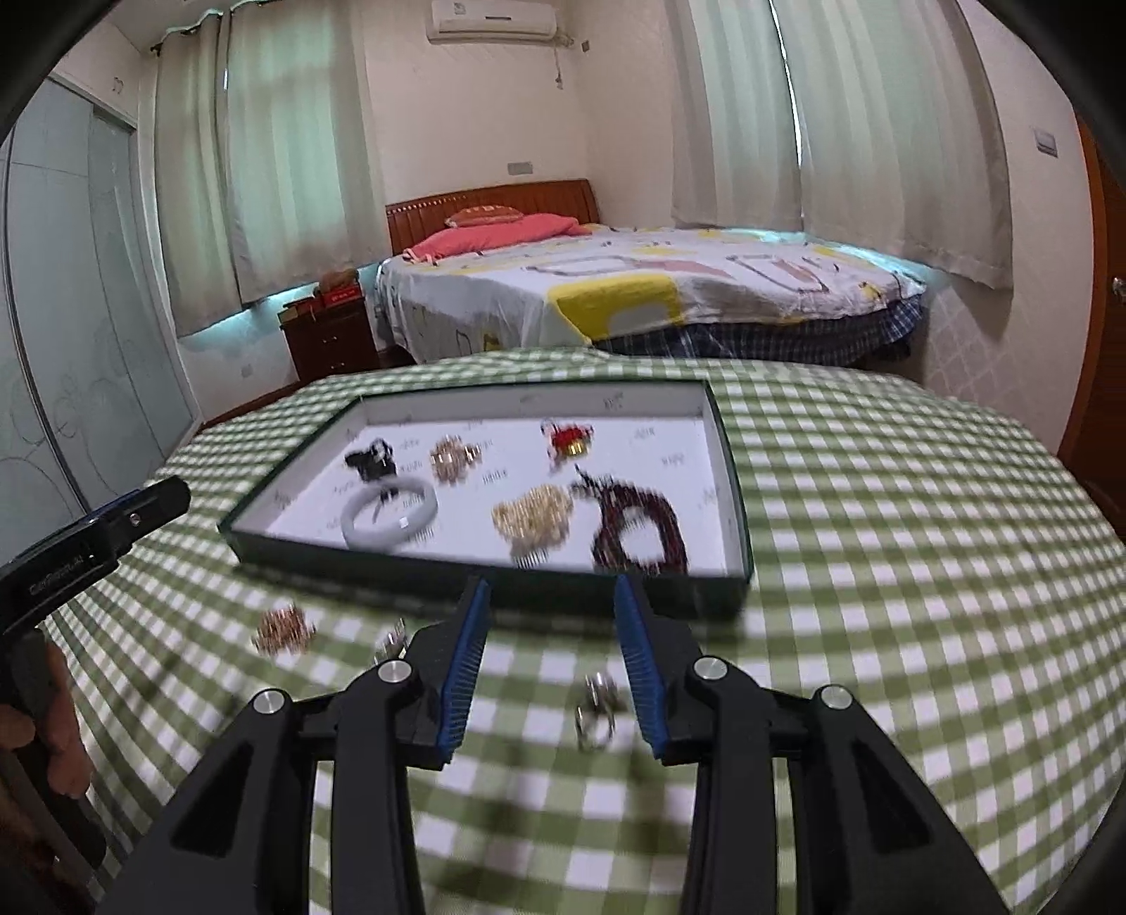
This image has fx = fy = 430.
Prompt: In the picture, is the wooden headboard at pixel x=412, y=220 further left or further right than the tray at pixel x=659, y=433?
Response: Left.

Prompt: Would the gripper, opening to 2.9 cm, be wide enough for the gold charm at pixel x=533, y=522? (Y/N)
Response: N.

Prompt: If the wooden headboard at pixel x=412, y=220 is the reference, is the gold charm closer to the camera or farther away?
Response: Closer.

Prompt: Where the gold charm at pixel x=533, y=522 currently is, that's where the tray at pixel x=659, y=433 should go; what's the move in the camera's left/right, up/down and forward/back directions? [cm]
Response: Left: 9.3 cm, down: 6.0 cm, back: 8.8 cm.

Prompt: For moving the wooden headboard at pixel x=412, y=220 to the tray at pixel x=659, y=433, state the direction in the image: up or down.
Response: Down.

